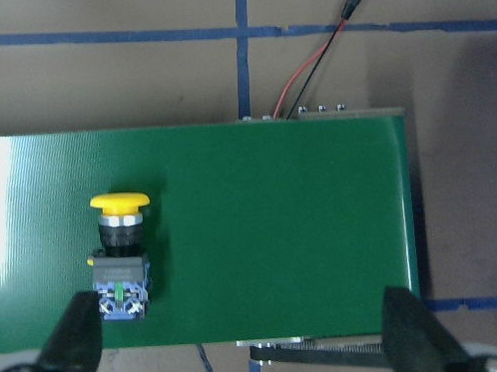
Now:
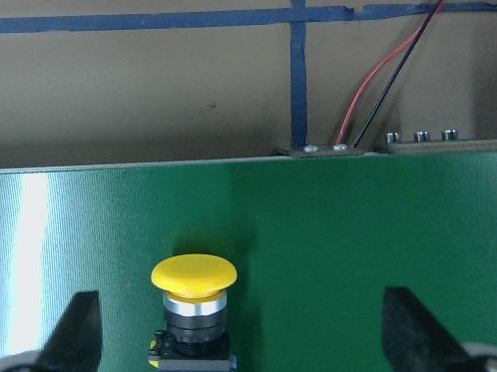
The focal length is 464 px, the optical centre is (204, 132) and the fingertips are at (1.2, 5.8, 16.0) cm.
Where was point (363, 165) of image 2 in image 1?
[267, 127]
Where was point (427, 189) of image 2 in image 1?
[319, 145]
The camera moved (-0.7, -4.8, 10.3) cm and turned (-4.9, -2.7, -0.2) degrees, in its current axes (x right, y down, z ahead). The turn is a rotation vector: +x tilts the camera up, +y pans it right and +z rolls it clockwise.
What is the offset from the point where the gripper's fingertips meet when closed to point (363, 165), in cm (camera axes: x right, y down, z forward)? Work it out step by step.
Same point in image 1: (267, 127)
Lens distortion: small
Corrected for the turn = (267, 127) rotated by (4.9, 2.7, 0.2) degrees = (290, 87)
Disparity in y = 87 - 165 = -78 px
Pixels from centre = 87 - 132 = -45 px
Depth = (focal length * move down - pixels from centre * move ahead) / disparity = (464 * (-4.8) - (-45) * 10.3) / (-78) = (-2227.2 - (-463.5)) / (-78) = -1763.7 / (-78) = 22.6 cm
Right of the camera = (x - centre x) * depth / focal length = (363 - 204) * 22.6 / 464 = 7.7 cm
Down from the camera = (y - centre y) * depth / focal length = (165 - 132) * 22.6 / 464 = 1.6 cm
Offset = (right, down, depth) - fingertips = (7.7, 1.6, 22.6) - (1.2, 5.8, 16.0) = (6.5, -4.2, 6.6) cm
Between the fingers? no
